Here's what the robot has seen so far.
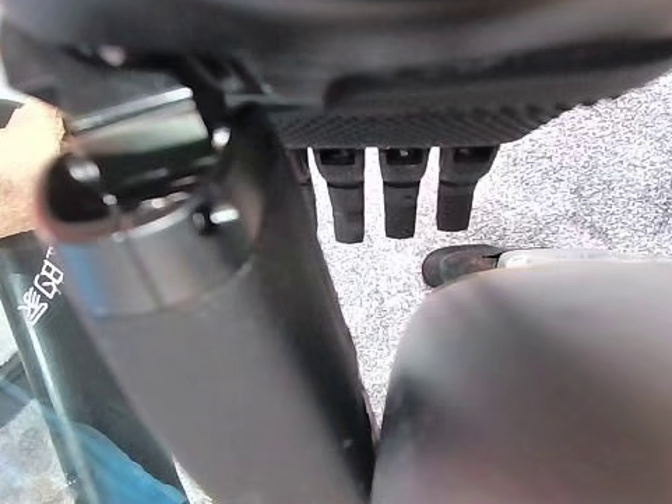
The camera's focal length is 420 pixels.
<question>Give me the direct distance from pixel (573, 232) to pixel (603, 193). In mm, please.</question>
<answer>Approximately 62 mm.</answer>
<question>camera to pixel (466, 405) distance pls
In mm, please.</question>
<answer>Estimated at 88 mm.</answer>
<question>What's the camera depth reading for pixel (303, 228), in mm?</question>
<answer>71 mm from the camera.</answer>
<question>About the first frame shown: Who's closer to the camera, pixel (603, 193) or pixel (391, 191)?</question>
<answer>Pixel (391, 191).</answer>
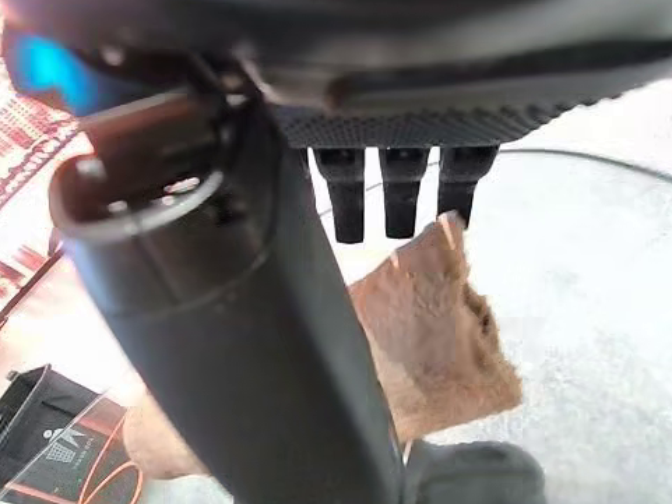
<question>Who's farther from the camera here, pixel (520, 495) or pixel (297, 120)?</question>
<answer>My answer is pixel (520, 495).</answer>
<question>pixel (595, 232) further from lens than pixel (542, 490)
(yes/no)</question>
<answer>yes</answer>
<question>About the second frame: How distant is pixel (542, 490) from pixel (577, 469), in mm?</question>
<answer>Estimated: 45 mm.</answer>
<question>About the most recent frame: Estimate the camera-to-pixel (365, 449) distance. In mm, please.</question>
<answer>Close to 86 mm.</answer>
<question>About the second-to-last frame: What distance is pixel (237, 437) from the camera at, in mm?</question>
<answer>The depth is 76 mm.</answer>
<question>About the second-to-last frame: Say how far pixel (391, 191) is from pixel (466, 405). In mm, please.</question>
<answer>Somewhere around 63 mm.</answer>
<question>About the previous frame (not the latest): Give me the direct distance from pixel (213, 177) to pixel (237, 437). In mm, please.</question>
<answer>Around 47 mm.</answer>
